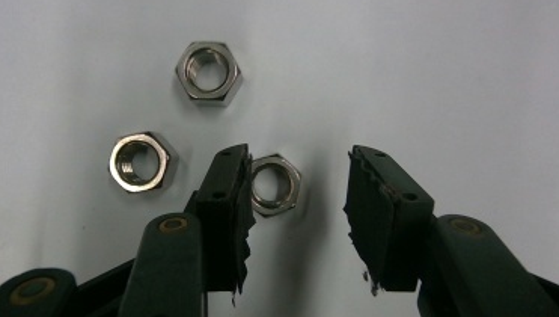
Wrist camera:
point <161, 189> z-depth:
12 centimetres.
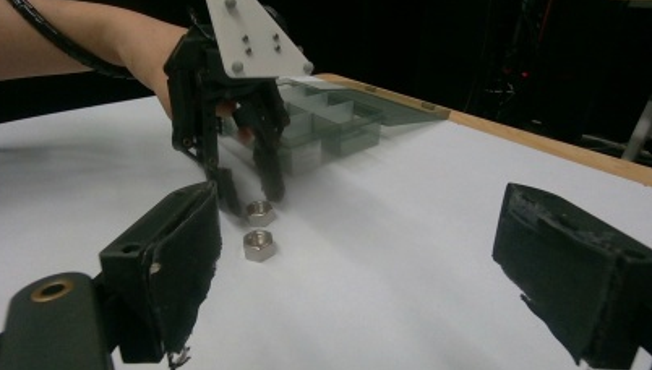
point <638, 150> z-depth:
121 centimetres.
